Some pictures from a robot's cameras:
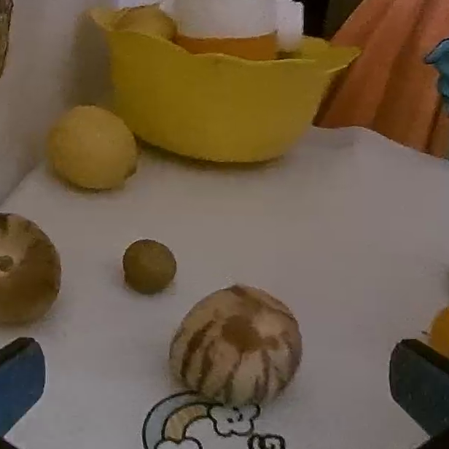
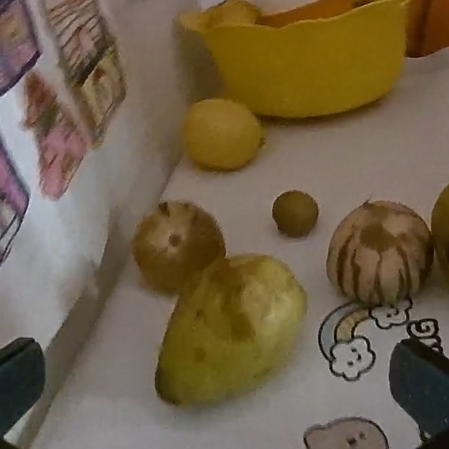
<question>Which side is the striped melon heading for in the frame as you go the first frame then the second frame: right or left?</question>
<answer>Right.</answer>
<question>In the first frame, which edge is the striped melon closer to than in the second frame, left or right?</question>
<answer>Left.</answer>
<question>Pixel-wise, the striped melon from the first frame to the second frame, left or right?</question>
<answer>Right.</answer>
